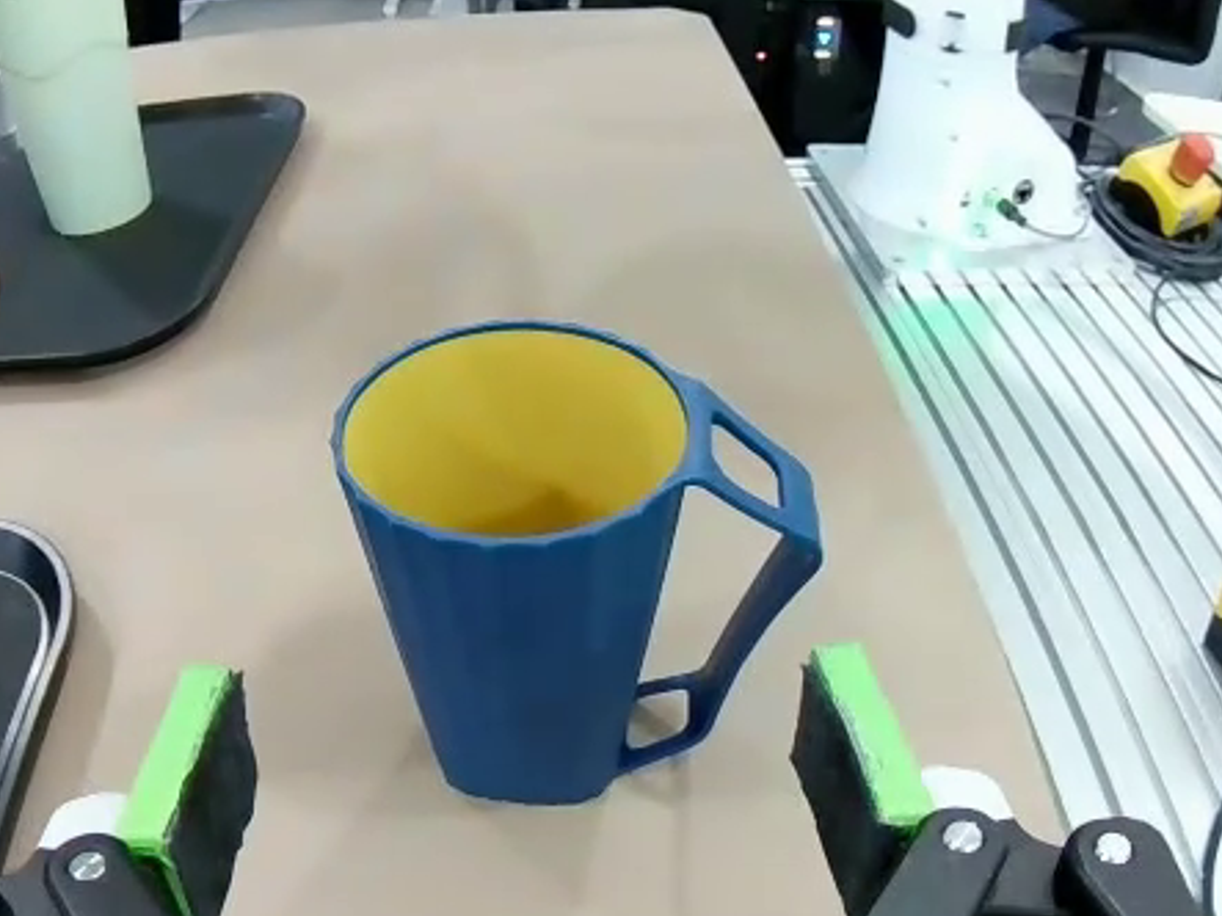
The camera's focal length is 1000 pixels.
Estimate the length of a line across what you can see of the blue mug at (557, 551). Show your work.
Physical size ≈ 9.9 cm
Opposite edges: (386, 611), (803, 466)
Size in pixels = sqrt((803 - 386)^2 + (611 - 466)^2) = 441 px
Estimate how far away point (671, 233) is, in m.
0.524
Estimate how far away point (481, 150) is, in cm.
62.3
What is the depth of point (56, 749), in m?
0.277
